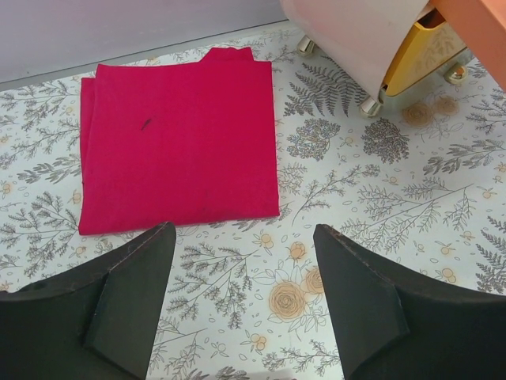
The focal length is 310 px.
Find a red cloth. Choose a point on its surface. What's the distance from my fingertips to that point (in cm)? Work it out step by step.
Where the fingertips would meet: pixel (243, 230), depth ~ 14.9 cm
Red cloth: pixel (178, 138), depth ~ 38.6 cm
Ahead = object depth - fingertip depth = 38.6 - 14.9 = 23.7 cm
Right of the fingertips ~ -8.4 cm
Down from the fingertips ~ -8.5 cm
Total distance = sqrt(ahead**2 + right**2 + down**2) = sqrt(23.7**2 + (-8.4)**2 + (-8.5)**2) = 26.5 cm
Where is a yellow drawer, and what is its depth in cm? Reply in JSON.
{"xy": [431, 43], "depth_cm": 24.8}
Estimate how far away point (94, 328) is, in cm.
7.3
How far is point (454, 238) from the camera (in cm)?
34.7
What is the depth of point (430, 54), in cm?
26.8
